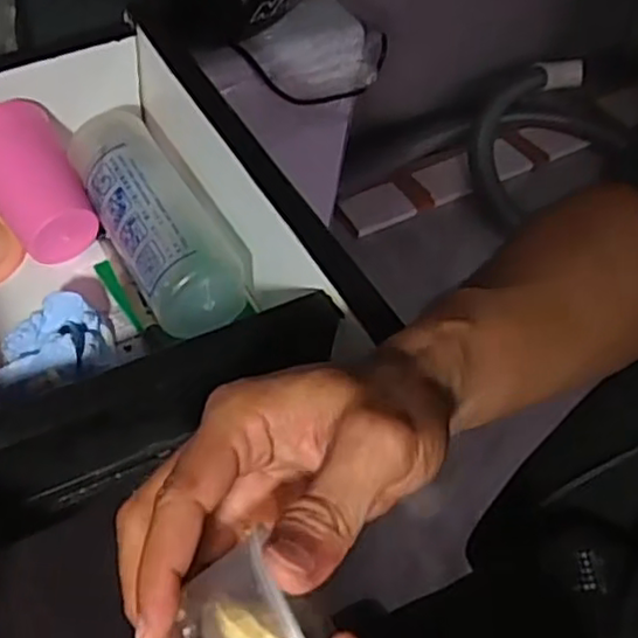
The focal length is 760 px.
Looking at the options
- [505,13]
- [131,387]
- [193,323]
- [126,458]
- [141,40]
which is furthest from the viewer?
[505,13]

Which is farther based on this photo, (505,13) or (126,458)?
(505,13)

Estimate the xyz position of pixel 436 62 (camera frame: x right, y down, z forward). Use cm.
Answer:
(21.2, -49.1, 148.7)

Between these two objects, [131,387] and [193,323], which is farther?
[193,323]

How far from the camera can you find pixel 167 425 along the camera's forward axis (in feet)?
1.296

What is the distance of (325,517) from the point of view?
0.812ft

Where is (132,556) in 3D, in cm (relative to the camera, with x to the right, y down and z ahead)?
(-6.8, 8.5, 26.7)

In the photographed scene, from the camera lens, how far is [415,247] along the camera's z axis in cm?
146.1

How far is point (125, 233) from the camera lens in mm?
464

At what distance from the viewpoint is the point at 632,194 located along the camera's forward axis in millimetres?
434

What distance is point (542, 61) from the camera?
1614 mm

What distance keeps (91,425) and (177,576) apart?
136mm

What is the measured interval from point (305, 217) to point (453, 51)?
3.885ft

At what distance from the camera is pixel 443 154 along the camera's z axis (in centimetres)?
152.5

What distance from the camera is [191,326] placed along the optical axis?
46.1 centimetres

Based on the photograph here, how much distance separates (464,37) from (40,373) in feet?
4.119

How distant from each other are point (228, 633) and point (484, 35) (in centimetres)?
144.2

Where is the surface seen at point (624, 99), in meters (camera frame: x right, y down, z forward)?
(0.620, -0.461, 1.698)

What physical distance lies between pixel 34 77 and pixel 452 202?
109.9 centimetres

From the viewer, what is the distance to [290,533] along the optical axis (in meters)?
0.242

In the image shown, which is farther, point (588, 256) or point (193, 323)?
point (193, 323)

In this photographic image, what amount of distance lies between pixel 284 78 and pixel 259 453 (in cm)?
73.5

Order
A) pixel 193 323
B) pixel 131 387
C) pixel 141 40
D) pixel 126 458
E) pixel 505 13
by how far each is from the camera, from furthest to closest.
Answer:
1. pixel 505 13
2. pixel 141 40
3. pixel 193 323
4. pixel 126 458
5. pixel 131 387
